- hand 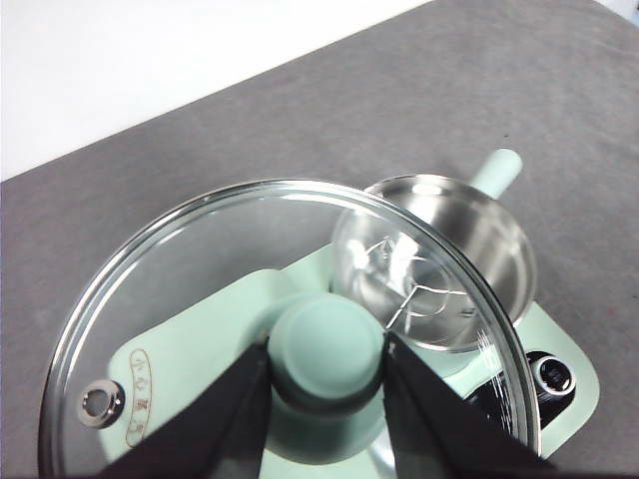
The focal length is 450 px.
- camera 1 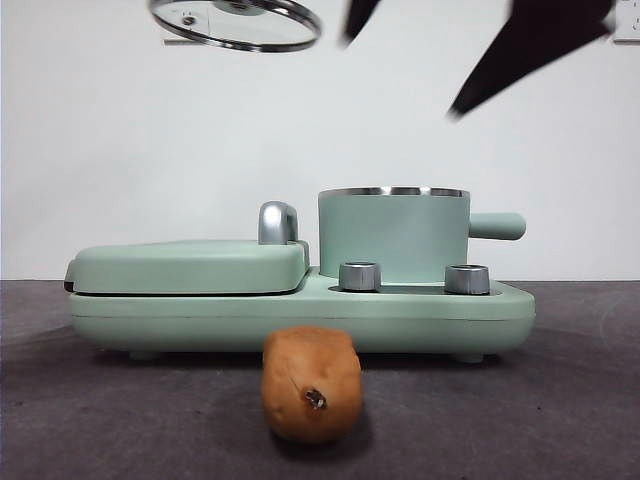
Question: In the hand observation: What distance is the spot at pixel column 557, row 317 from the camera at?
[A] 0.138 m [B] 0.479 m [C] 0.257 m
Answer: [B]

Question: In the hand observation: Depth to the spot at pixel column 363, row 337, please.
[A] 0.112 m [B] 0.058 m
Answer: [A]

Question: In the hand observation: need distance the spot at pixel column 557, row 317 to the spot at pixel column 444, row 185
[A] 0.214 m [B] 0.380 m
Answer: [A]

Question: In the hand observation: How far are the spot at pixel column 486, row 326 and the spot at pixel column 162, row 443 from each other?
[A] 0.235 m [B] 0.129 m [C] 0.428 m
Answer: [B]

